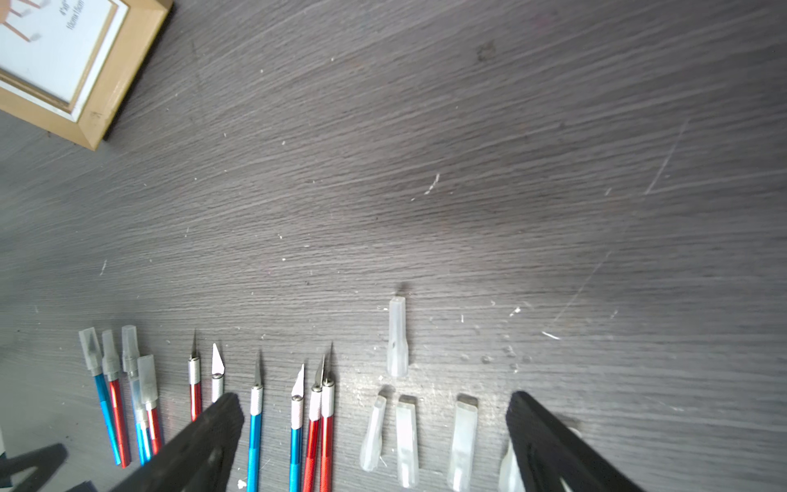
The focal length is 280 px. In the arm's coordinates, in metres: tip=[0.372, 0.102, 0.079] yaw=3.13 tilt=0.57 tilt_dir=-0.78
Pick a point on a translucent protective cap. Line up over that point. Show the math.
Translucent protective cap: pixel (397, 326)
Spot straight below the gripper: (432, 335)
Gap right in the picture ~ -0.017 m
Gap up in the picture ~ 0.005 m
Picture right, in the arm's axes = (cos(yaw), sin(yaw)) = (cos(3.13), sin(3.13)) = (-1.000, 0.012)
Picture up, in the arm's axes = (-sin(yaw), cos(yaw)) = (-0.012, -1.000)
Move = gap right * picture right + gap up * picture up = -0.017 * (-1.000, 0.012) + 0.005 * (-0.012, -1.000) = (0.017, -0.005) m
Target = tip + move = (0.372, 0.102) + (0.017, -0.005) = (0.389, 0.097) m
Length of the move = sqrt(0.017**2 + (-0.005)**2) = 0.018 m
Lined up before the move (within 0.02 m)? 0.018 < 0.02, so yes
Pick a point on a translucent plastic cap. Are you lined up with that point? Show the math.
Translucent plastic cap: pixel (88, 339)
Spot straight below the gripper: (432, 335)
Gap right in the picture ~ -0.378 m
Gap up in the picture ~ -0.062 m
Picture right, in the arm's axes = (cos(yaw), sin(yaw)) = (cos(3.13), sin(3.13)) = (-1.000, 0.012)
Picture up, in the arm's axes = (-sin(yaw), cos(yaw)) = (-0.012, -1.000)
Move = gap right * picture right + gap up * picture up = -0.378 * (-1.000, 0.012) + (-0.062) * (-0.012, -1.000) = (0.379, 0.057) m
Target = tip + move = (0.372, 0.102) + (0.379, 0.057) = (0.751, 0.159) m
Length of the move = sqrt(0.379**2 + 0.057**2) = 0.383 m
Lined up (within 0.02 m)? 0.383 >= 0.02, so no
